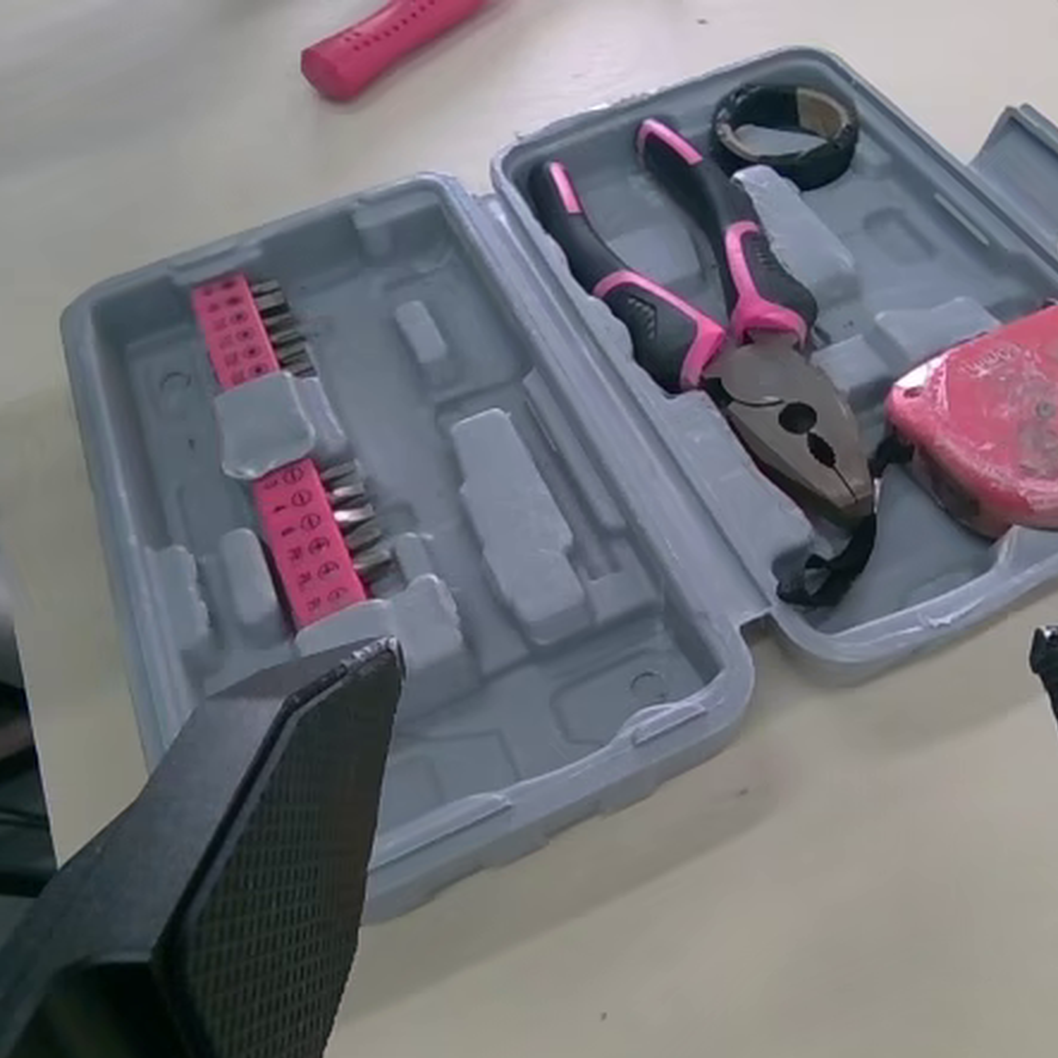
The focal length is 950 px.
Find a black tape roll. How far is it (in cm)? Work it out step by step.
Pixel: (803, 108)
Edges: (714, 114), (853, 149)
Size in the image = sqrt((853 - 714)**2 + (149 - 114)**2) = 143 px
True size ~ 4.6 cm
Depth = focal length * true size / size in the image = 950 * 4.6 / 143 = 30.6 cm
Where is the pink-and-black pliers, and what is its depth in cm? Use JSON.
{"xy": [786, 411], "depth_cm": 23.3}
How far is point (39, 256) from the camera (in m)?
0.313
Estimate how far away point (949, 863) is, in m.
0.193
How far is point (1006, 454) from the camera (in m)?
0.214
